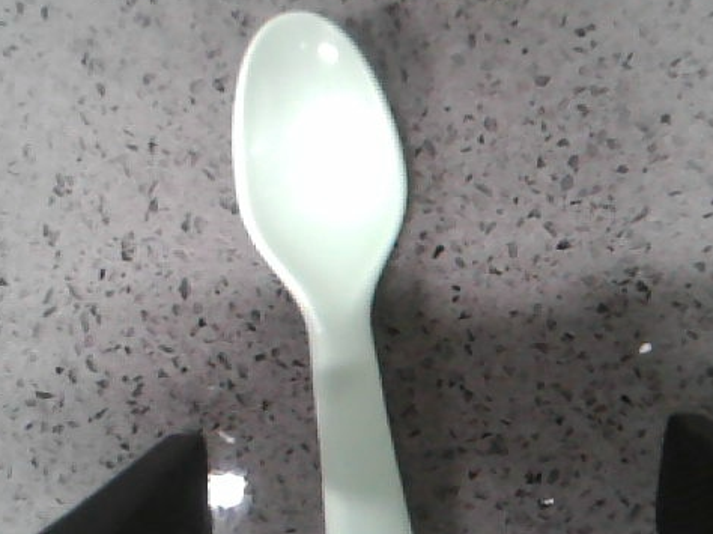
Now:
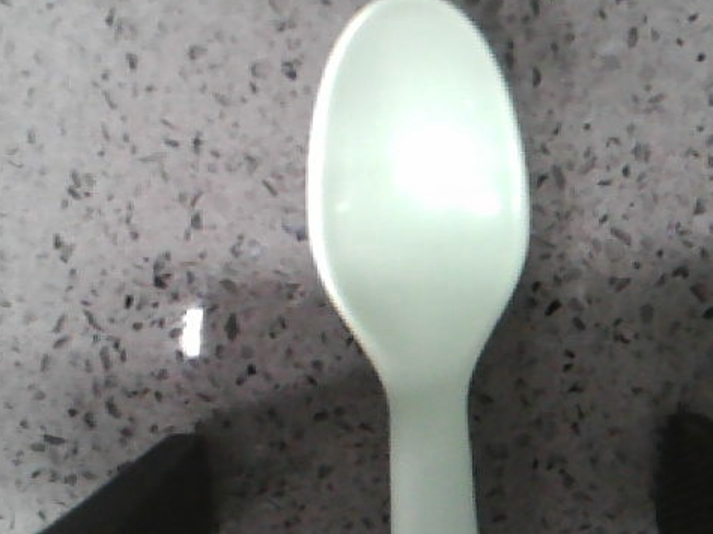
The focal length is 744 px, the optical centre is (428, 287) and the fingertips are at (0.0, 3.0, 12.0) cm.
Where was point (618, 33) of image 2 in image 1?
[461, 38]
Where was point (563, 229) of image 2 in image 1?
[439, 188]
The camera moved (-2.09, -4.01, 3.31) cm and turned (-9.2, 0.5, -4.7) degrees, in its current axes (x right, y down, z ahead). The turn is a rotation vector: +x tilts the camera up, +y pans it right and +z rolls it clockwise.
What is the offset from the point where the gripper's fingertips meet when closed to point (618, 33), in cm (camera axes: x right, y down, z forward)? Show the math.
Match in image 1: (461, 38)
Lens distortion: small
Without the rotation = (461, 38) rotated by (9.2, -0.5, 4.7) degrees = (483, -100)
Disparity in x = 483 - 618 = -135 px
Pixels from centre = 483 - 428 = 55 px
Depth = (focal length * move right - pixels from centre * move ahead) / disparity = (744 * (-2.09) - 55 * 3.31) / (-135) = (-1554.96 - 182.05) / (-135) = -1737.01 / (-135) = 12.9 cm
Right of the camera = (x - centre x) * depth / focal length = (618 - 428) * 12.9 / 744 = 3.3 cm
Down from the camera = (y - centre y) * depth / focal length = (33 - 287) * 12.9 / 744 = -4.4 cm
Offset = (right, down, depth) - fingertips = (3.3, -4.4, 12.9) - (0.0, 3.0, 12.0) = (3.3, -7.4, 0.9) cm
Between the fingers? no
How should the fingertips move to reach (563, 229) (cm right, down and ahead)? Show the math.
Match in image 1: (439, 188)
Lens distortion: small
Without the rotation = (439, 188) rotated by (9.2, -0.5, 4.7) degrees = (446, 64)
Disparity in y = 64 - 229 = -165 px
Pixels from centre = 64 - 287 = -223 px
Depth = (focal length * move down - pixels from centre * move ahead) / disparity = (744 * (-4.01) - (-223) * 3.31) / (-165) = (-2983.44 - (-738.13)) / (-165) = -2245.31 / (-165) = 13.6 cm
Right of the camera = (x - centre x) * depth / focal length = (563 - 428) * 13.6 / 744 = 2.5 cm
Down from the camera = (y - centre y) * depth / focal length = (229 - 287) * 13.6 / 744 = -1.1 cm
Offset = (right, down, depth) - fingertips = (2.5, -1.1, 13.6) - (0.0, 3.0, 12.0) = (2.5, -4.1, 1.6) cm
Between the fingers? no
